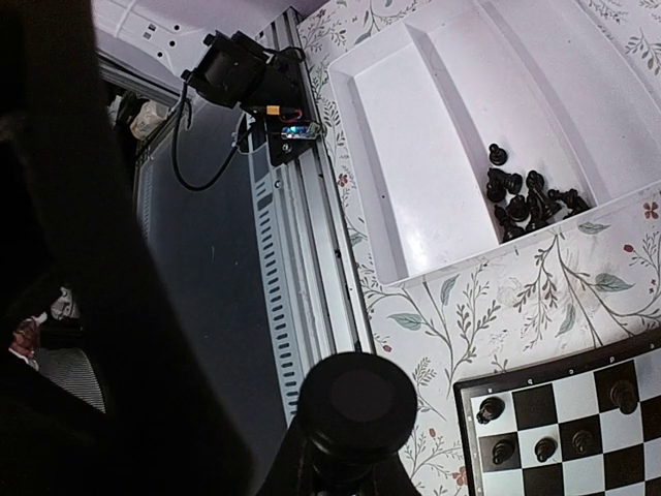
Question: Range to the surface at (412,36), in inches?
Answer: 12.9 in or so.

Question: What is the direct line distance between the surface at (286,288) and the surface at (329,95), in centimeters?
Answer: Looks like 24.1 cm.

